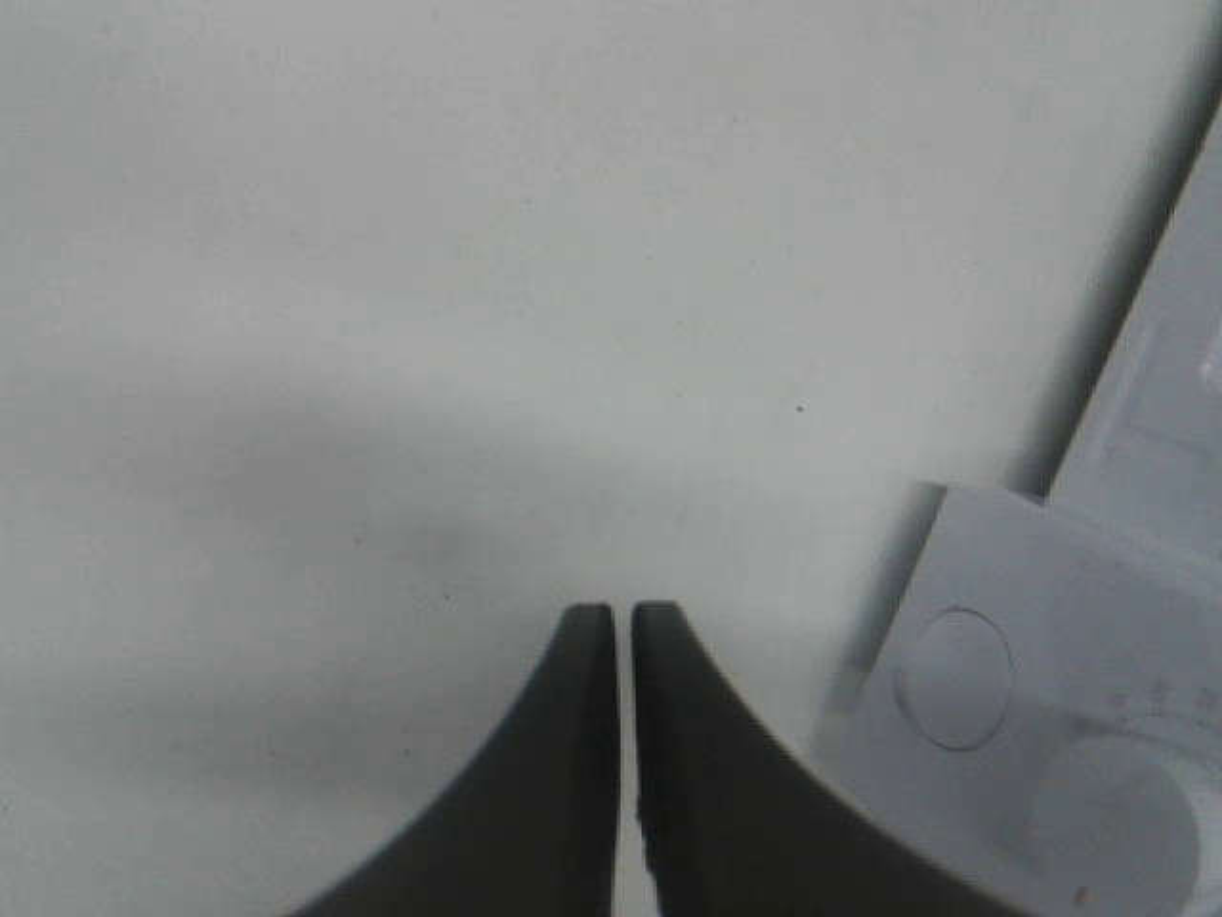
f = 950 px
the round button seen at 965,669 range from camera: 23.3cm
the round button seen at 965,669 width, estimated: 3.0cm
